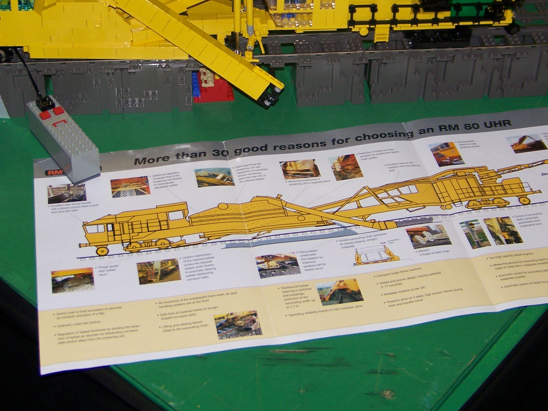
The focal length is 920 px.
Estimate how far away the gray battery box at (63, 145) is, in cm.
101.4
